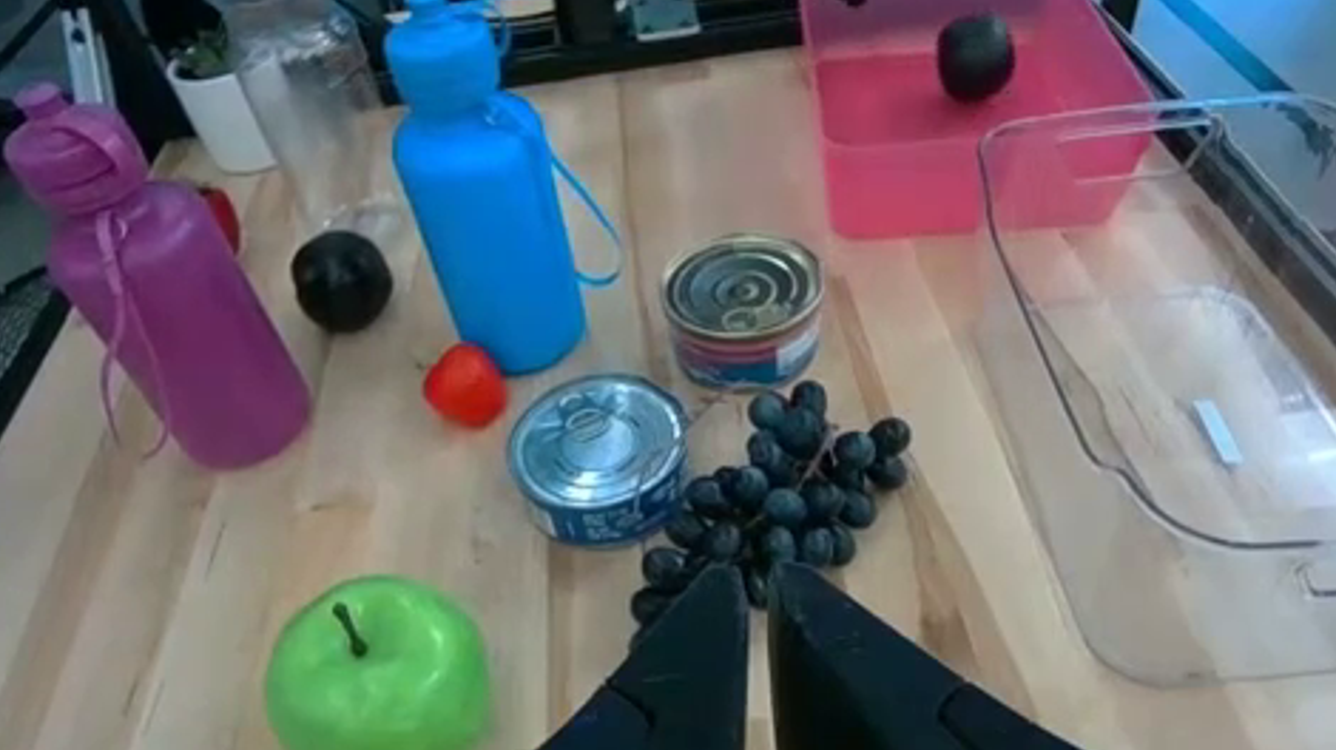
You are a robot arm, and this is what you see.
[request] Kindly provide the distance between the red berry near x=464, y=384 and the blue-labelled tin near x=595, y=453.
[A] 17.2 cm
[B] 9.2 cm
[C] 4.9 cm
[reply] B
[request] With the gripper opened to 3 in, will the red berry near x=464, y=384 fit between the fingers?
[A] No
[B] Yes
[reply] B
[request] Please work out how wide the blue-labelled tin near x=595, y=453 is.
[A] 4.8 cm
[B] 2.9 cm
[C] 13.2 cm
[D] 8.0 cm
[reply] D
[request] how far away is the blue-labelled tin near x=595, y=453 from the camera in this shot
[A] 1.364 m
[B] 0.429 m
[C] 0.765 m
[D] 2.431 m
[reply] B
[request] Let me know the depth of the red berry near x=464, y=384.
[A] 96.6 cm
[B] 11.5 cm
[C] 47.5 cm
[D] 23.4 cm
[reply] C
